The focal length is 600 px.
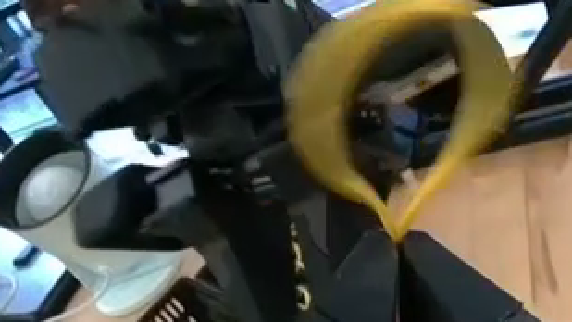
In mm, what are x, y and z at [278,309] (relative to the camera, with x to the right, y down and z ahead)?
(-2, 57, 230)

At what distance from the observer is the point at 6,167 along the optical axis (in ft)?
1.994

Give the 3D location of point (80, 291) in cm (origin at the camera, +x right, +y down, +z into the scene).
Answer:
(-23.9, 15.3, 72.6)

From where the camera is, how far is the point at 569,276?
417 millimetres

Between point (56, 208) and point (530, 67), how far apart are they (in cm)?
45.1

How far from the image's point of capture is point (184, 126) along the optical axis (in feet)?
0.772

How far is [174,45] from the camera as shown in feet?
0.630

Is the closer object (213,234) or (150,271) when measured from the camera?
(213,234)

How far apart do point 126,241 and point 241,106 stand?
0.088 meters

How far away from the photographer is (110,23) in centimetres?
18.9

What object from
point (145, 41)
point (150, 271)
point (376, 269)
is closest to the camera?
point (376, 269)

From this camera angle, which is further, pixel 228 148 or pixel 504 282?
pixel 504 282

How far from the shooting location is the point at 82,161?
0.598 metres

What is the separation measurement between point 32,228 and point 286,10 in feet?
1.381

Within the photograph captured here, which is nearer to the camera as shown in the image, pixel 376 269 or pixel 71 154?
pixel 376 269

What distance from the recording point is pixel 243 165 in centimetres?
24.0

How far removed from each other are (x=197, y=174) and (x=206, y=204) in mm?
14

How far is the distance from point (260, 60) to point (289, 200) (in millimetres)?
53

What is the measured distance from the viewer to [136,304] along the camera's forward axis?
0.645 metres

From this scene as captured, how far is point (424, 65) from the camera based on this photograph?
193mm

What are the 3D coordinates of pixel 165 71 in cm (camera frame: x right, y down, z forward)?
(-3.7, -2.8, 19.0)

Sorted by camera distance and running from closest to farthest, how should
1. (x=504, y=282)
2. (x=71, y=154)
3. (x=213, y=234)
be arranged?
(x=213, y=234)
(x=504, y=282)
(x=71, y=154)

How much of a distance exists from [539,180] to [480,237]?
0.258 ft
